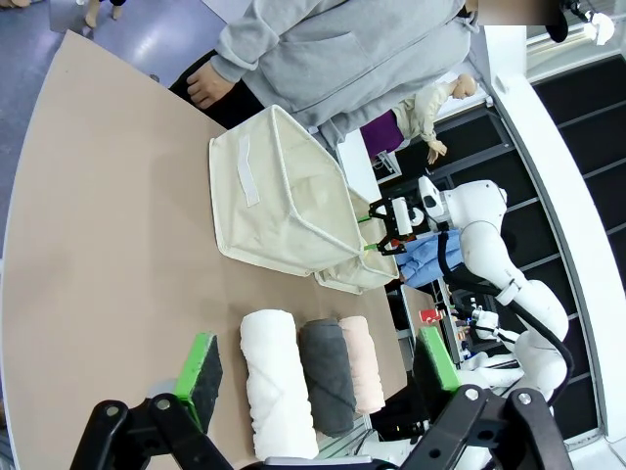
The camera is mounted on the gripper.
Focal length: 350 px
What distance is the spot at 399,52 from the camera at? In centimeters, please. ~69.3 centimeters
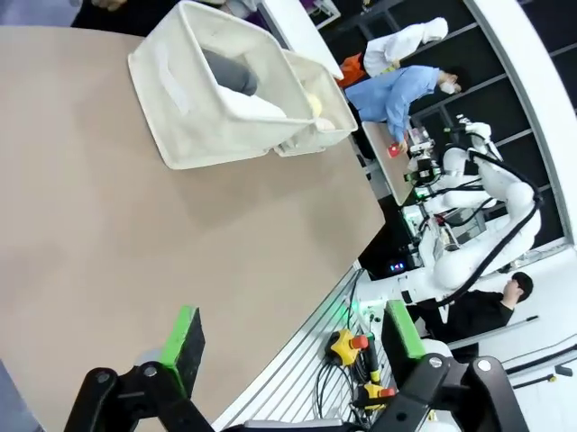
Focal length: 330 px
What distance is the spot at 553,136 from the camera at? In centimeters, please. ~287.6 centimeters
